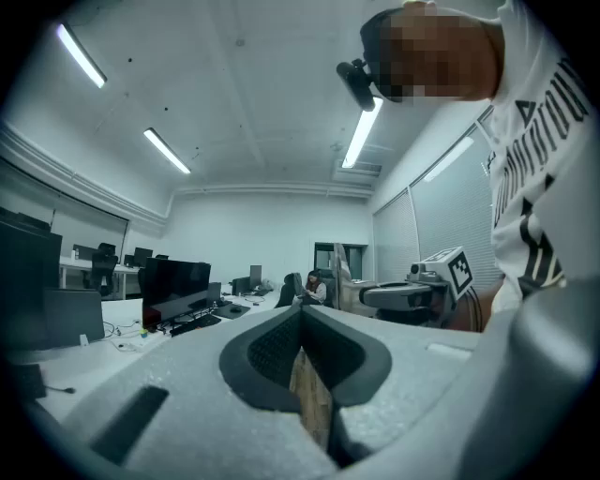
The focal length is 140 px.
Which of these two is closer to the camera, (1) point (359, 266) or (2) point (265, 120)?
(2) point (265, 120)

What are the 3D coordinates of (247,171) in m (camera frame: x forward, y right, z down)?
(3.453, -1.399, -1.725)

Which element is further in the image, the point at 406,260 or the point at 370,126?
the point at 406,260

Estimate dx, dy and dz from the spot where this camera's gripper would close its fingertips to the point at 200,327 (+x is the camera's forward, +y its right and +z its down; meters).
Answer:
(0.691, -0.746, 0.628)

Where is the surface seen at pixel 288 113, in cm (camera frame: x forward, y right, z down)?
(195.7, -20.5, -207.1)

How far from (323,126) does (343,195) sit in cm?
150.8

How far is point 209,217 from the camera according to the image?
135.11 inches

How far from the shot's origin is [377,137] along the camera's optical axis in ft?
6.960

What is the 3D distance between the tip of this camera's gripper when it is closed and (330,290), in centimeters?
282.1

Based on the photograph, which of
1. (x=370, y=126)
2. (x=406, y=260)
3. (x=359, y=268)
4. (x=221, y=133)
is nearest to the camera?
(x=370, y=126)

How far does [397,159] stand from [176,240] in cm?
562.8

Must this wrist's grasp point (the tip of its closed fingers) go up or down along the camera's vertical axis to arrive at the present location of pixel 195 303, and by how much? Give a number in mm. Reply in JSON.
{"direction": "down", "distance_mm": 507}

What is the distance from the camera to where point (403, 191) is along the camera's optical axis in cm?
187.9

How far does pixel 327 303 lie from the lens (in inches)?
99.21

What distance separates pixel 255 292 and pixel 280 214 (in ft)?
6.164

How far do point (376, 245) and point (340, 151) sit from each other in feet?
7.064

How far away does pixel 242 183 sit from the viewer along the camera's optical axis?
3.108 metres

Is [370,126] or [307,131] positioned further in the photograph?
[307,131]

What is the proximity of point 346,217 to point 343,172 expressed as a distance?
1079mm

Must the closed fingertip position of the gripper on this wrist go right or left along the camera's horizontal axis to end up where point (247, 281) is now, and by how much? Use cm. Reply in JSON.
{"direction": "left", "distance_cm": 90.5}

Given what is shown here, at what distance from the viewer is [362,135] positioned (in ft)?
5.164

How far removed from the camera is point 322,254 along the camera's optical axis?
11.052ft

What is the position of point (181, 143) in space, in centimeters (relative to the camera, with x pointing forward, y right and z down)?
(229.1, -270.1, -208.6)

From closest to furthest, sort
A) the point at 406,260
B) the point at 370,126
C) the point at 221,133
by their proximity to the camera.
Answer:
the point at 370,126 < the point at 406,260 < the point at 221,133

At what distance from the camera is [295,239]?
3.208 metres

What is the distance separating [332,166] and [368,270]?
8.557 ft

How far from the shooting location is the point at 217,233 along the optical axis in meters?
3.323
